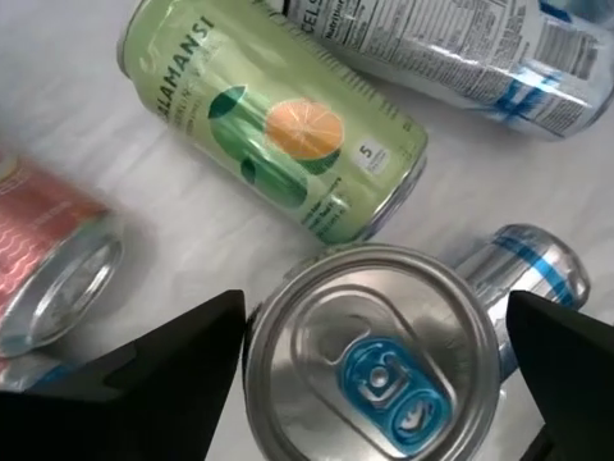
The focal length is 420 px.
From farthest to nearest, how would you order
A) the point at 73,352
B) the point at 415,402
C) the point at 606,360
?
the point at 73,352
the point at 415,402
the point at 606,360

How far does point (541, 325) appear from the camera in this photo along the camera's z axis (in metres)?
0.09

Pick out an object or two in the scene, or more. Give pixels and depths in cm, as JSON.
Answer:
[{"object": "silver-blue can", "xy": [459, 51], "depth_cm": 17.7}, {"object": "pink can", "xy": [0, 243], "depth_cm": 14.0}, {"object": "green can", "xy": [273, 122], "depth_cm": 15.5}]

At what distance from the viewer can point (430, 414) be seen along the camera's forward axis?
0.10 metres

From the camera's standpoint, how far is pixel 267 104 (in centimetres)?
15.4

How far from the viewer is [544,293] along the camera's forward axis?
180mm

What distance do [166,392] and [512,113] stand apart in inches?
7.58

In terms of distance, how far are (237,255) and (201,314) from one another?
0.12 m

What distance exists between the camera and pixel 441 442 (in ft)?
0.33

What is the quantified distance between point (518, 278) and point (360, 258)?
11.8cm

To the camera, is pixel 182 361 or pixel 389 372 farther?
pixel 389 372

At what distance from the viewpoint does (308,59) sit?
0.527 ft

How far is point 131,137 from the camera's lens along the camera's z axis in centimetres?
20.9

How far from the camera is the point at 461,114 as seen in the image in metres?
0.23

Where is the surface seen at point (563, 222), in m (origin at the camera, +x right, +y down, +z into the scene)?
(0.155, -0.005, 0.238)

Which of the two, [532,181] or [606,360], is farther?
[532,181]

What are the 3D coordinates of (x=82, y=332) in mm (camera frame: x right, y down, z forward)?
(-106, 48, 202)

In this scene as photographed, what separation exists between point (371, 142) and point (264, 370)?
96mm
